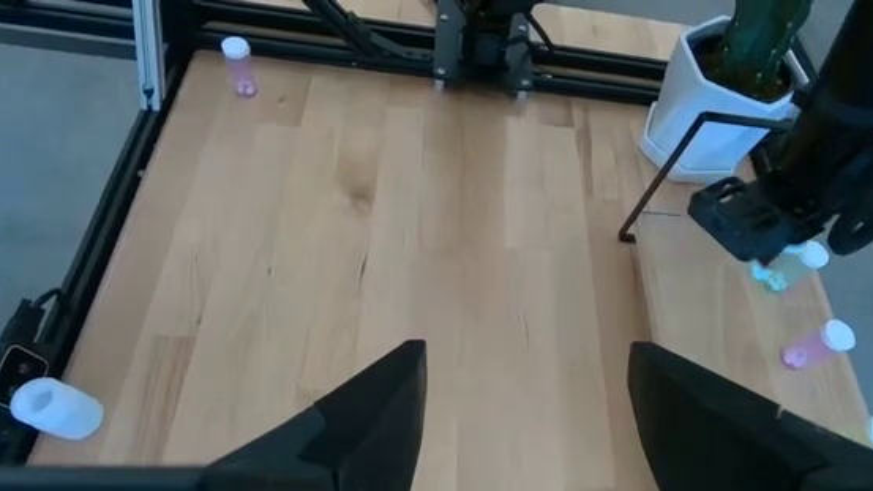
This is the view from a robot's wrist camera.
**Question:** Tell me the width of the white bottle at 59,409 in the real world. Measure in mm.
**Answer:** 36 millimetres

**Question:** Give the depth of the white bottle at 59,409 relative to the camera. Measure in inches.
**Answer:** 14 inches

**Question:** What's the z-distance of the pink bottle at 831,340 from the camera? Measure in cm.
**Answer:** 43 centimetres

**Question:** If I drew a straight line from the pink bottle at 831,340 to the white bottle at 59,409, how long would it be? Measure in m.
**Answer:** 0.60 metres

